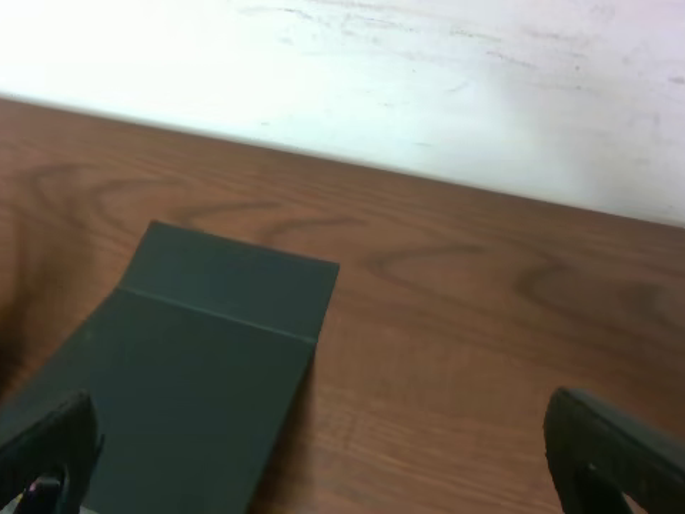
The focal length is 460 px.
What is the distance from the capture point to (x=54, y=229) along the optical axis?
46.5cm

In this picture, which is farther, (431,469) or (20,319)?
(20,319)

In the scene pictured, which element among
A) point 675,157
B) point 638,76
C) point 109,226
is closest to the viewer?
point 638,76

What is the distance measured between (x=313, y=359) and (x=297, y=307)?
0.05m

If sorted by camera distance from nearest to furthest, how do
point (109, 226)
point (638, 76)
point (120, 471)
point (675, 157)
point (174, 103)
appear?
point (120, 471) → point (638, 76) → point (675, 157) → point (109, 226) → point (174, 103)

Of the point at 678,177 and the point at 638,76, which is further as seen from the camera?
the point at 678,177

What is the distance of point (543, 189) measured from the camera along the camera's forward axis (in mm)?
468

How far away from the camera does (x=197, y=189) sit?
48.2cm

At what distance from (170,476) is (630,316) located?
0.38 metres

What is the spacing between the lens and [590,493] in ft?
0.28

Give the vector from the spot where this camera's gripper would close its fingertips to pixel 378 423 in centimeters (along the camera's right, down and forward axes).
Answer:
(3.4, 9.8, 27.7)

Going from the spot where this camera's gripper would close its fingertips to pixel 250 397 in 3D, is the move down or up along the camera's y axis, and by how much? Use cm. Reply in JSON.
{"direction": "down", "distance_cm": 7.2}

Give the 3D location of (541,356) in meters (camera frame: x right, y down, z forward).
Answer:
(0.164, 0.082, 0.392)

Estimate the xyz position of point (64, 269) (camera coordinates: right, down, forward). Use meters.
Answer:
(-0.277, 0.012, 0.443)

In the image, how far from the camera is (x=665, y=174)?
0.42 meters

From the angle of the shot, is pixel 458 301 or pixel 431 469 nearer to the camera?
pixel 431 469

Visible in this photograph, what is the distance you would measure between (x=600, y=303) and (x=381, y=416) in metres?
0.21

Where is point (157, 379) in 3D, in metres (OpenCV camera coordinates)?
(-0.145, 0.095, 0.353)

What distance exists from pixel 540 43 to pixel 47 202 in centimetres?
49.5

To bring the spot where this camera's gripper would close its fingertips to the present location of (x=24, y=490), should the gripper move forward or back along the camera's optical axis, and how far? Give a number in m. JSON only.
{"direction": "back", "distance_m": 0.026}

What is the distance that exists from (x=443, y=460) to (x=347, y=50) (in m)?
0.34

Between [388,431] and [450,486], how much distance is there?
5.8cm

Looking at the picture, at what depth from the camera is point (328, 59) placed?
41.3 cm

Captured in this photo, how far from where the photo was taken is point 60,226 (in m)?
0.47

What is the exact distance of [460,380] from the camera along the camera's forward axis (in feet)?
1.26

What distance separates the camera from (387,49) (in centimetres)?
39.1

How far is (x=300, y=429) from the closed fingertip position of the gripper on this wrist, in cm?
29.6
